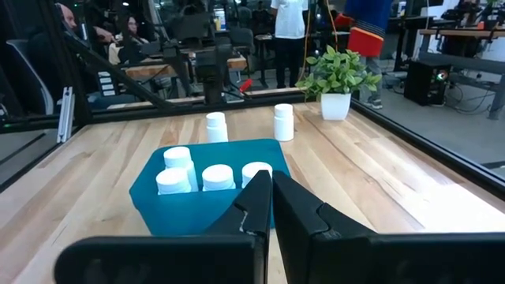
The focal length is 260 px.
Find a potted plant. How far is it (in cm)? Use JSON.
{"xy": [339, 75], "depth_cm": 56.6}
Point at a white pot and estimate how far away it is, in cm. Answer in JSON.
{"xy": [335, 102], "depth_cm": 59.3}
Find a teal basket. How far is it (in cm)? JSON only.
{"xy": [179, 214], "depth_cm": 28.7}
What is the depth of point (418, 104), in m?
2.908
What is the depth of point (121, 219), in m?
0.347
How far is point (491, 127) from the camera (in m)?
2.242
